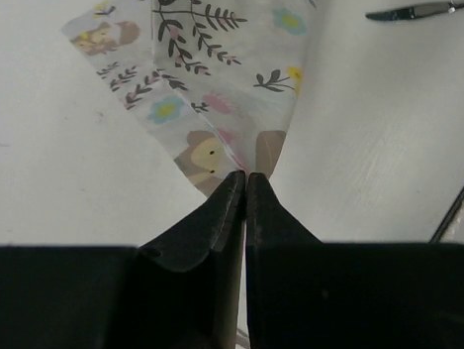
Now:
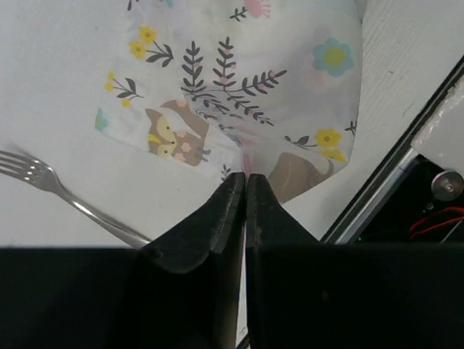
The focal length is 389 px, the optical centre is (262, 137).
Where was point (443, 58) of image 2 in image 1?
[455, 180]
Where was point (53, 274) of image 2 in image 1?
on the gripper
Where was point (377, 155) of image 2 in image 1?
hidden
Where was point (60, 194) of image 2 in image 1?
hidden
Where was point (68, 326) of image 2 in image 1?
on the gripper
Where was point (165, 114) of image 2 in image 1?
hidden
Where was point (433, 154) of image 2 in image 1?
hidden
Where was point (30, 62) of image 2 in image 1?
[157, 193]
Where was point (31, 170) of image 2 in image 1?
hidden
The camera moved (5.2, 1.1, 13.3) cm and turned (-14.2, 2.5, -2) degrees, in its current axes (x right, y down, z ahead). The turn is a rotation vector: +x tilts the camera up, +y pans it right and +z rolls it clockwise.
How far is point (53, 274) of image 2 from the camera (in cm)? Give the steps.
In image 1: it moves with the camera, so can't triangulate
Depth by eye ≈ 3.3 cm
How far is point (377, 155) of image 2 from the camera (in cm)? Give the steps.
In image 1: hidden, so can't triangulate
Depth by eye ≈ 34.5 cm
